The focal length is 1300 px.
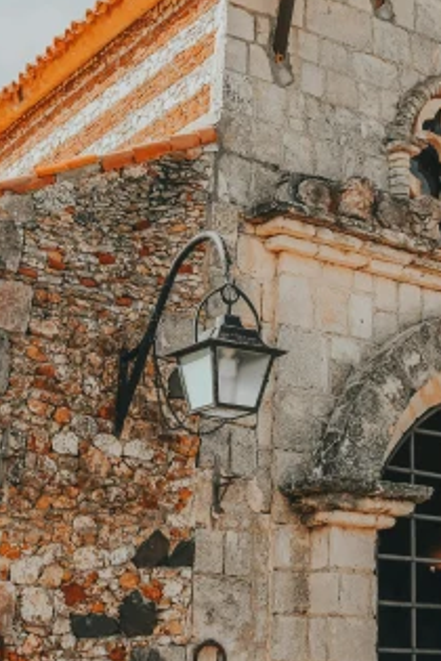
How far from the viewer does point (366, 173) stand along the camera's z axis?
8511 millimetres

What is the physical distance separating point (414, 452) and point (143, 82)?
10.3 feet

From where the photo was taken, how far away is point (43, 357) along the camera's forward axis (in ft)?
22.7

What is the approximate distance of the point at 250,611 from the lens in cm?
727

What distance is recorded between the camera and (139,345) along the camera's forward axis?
23.1ft

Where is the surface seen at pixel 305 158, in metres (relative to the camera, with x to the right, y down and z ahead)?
(0.54, -1.09, 8.19)

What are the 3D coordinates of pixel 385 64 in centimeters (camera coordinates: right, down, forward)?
(113, -184, 881)

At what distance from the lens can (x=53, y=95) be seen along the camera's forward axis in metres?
10.5

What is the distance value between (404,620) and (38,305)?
5.36 m

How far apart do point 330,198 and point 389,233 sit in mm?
465

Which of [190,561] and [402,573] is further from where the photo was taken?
[402,573]

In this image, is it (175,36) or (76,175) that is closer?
(76,175)

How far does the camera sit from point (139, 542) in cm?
699

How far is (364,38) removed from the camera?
8.72 metres

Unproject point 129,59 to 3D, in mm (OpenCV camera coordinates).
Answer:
(-666, -1954, 9318)

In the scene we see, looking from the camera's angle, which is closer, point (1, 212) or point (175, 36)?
point (1, 212)

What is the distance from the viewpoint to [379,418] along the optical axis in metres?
7.65

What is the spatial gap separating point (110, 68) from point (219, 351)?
425 centimetres

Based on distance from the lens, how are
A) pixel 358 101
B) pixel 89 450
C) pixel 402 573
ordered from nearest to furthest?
pixel 89 450, pixel 358 101, pixel 402 573

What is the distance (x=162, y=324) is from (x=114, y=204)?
727 mm

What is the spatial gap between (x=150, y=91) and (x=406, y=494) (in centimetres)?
329

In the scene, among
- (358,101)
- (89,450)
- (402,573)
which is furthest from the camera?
(402,573)

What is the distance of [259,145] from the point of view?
26.1 ft
